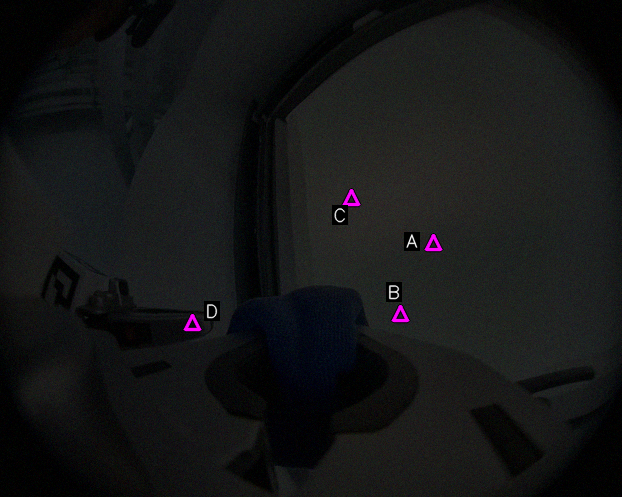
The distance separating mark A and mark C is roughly 15 cm.
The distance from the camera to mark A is 15 cm.
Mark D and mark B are 25 cm apart.
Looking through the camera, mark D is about 12 cm away.
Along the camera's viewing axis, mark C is 24 cm out.
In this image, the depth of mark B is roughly 18 cm.
